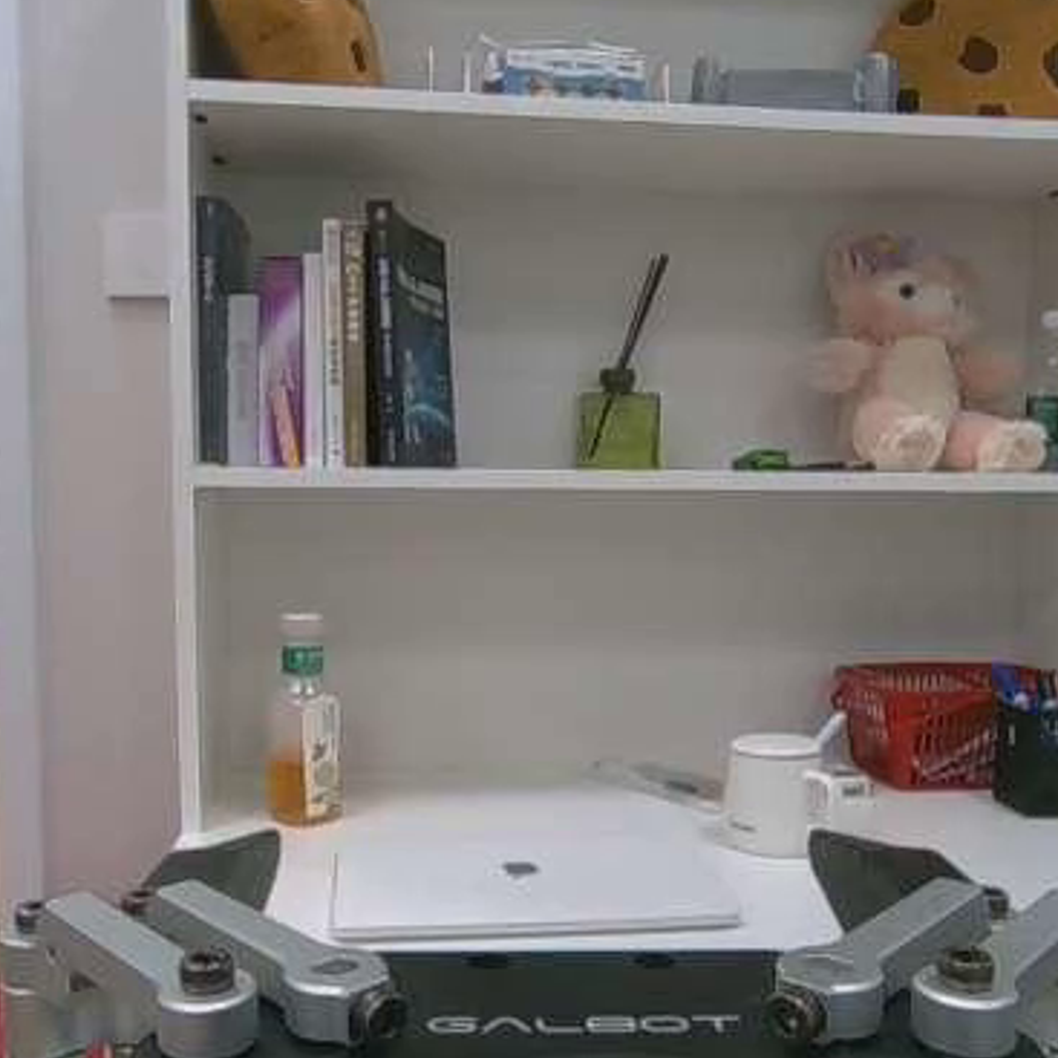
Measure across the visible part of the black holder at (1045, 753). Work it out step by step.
Physical size ~ 10.9 cm
Edge pixels: (1045, 710), (1045, 817)
Apparent size = 817 - 710 = 107 px
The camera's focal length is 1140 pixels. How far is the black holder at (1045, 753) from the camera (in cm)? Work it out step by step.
Depth = focal length * physical size / apparent size = 1140 * 10.9 / 107 = 116.1 cm
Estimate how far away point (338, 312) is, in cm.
108.9
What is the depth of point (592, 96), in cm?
111.2
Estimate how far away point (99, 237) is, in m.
1.249
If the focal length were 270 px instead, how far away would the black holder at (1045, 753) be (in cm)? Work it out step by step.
Depth = focal length * physical size / apparent size = 270 * 10.9 / 107 = 27.5 cm
